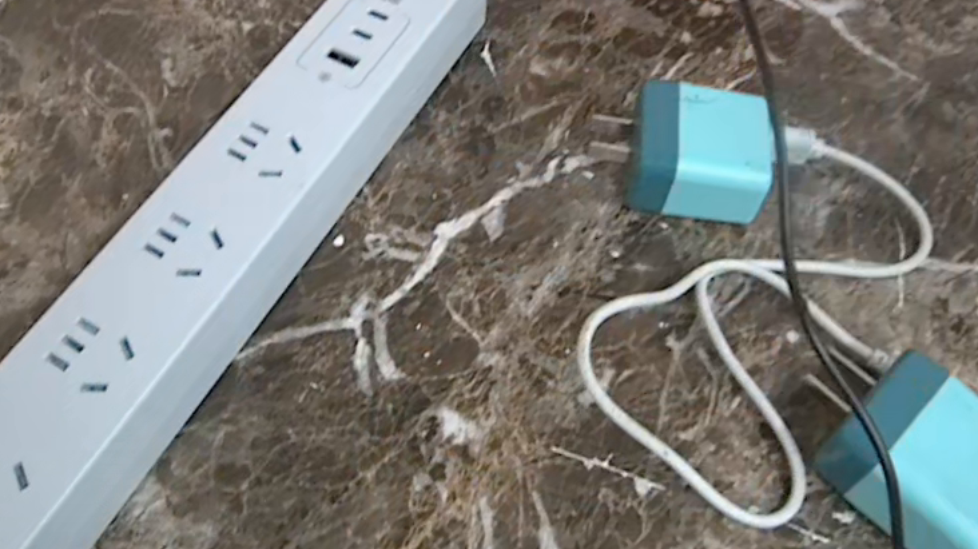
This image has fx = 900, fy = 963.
(1) Sorting detections by x descending, would the teal adapter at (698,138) come after or before an object sitting exactly at the image centre?
Solution: before
(2) If air were blown at the teal adapter from the photo's middle outward, which way would the teal adapter be pushed, left or right?
Solution: right
